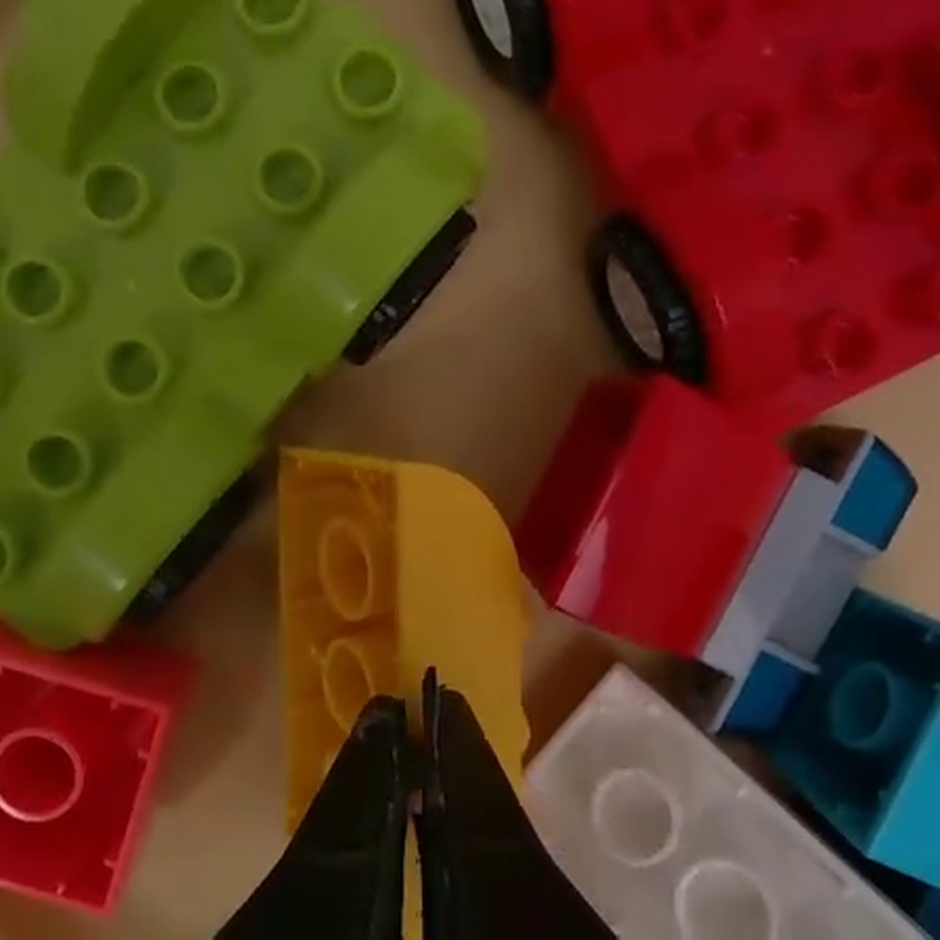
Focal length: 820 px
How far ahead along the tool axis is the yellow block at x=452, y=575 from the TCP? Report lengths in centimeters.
1.1 centimetres
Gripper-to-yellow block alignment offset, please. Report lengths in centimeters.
right by 0.5 centimetres, up by 1.6 centimetres
